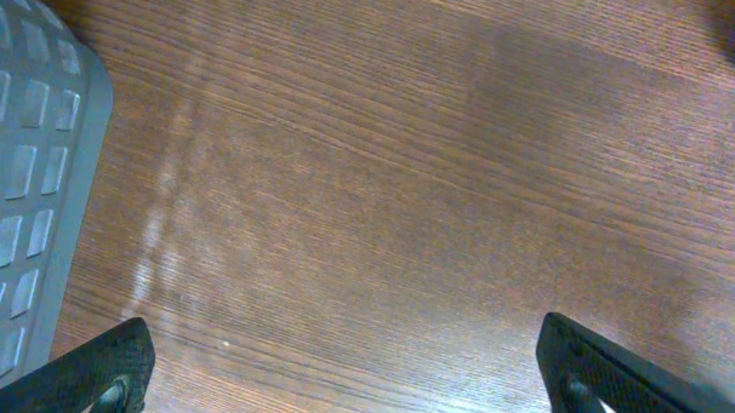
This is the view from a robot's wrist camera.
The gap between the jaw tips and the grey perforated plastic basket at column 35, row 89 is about 192 mm.
